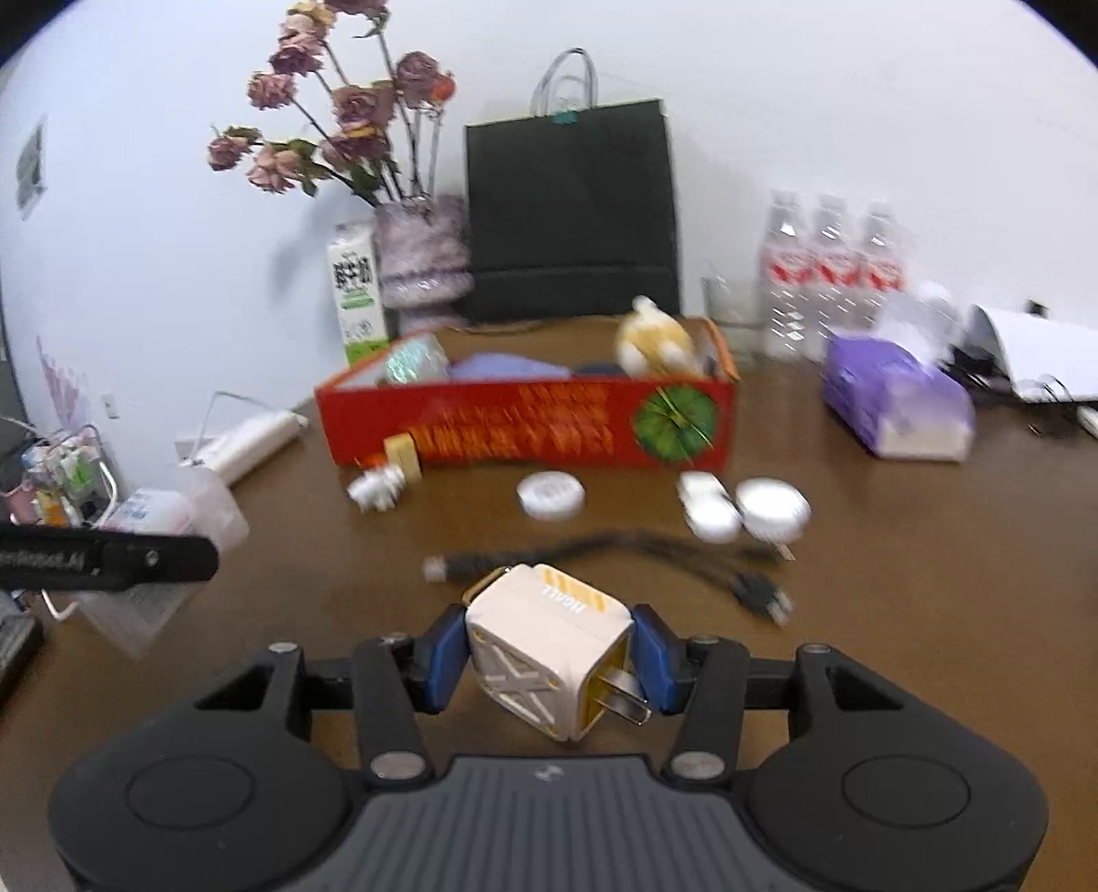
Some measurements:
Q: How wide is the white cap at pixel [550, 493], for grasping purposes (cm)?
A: 4.1
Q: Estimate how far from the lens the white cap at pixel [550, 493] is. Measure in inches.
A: 12.6
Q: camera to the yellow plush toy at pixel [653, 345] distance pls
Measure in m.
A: 0.340
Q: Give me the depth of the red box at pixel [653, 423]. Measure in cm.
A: 33.4
